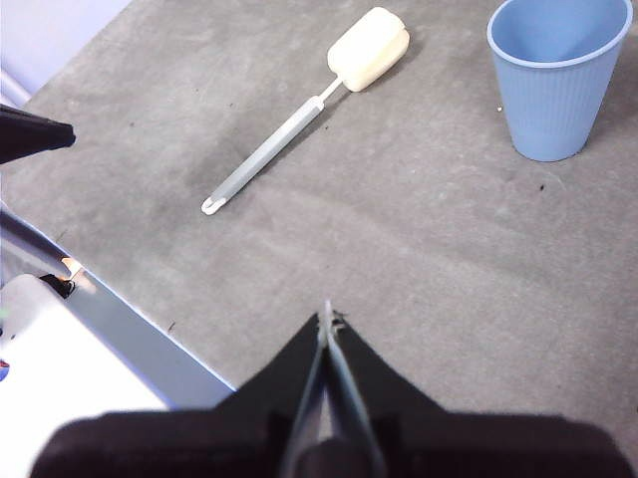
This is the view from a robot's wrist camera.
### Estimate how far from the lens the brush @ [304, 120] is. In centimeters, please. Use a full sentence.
The camera is separated from the brush @ [304, 120] by 45.7 cm.

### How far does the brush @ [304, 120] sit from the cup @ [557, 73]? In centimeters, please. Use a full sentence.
The cup @ [557, 73] and the brush @ [304, 120] sit about 24.7 cm from each other.

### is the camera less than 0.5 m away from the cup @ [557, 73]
yes

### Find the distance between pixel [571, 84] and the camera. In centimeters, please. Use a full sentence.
Pixel [571, 84] has a depth from the camera of 27.8 cm.

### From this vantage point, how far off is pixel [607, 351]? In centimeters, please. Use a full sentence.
The z-distance from the camera to pixel [607, 351] is 27.7 cm.

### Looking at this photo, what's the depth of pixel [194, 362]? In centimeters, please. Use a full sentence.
From the lens, pixel [194, 362] is about 37.9 cm away.

